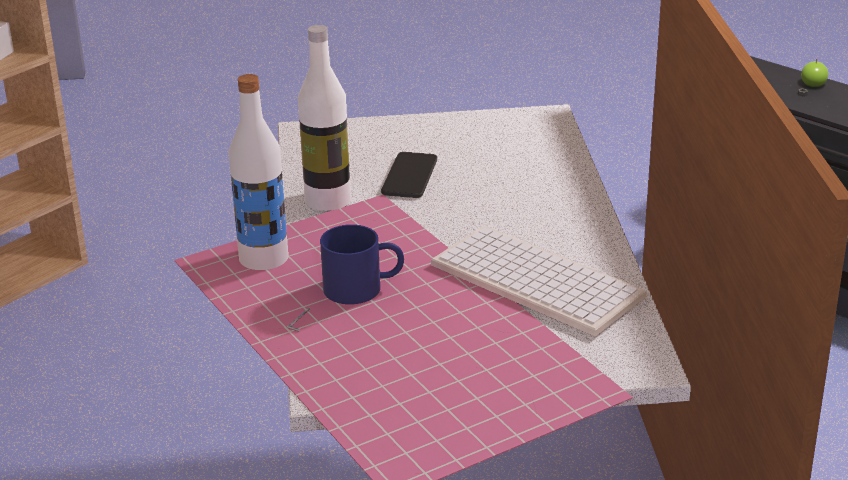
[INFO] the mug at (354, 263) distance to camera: 2.10 meters
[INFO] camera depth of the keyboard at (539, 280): 2.15 meters
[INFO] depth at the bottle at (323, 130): 2.30 meters
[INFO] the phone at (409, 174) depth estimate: 2.46 meters
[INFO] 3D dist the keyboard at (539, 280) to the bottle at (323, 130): 0.43 meters
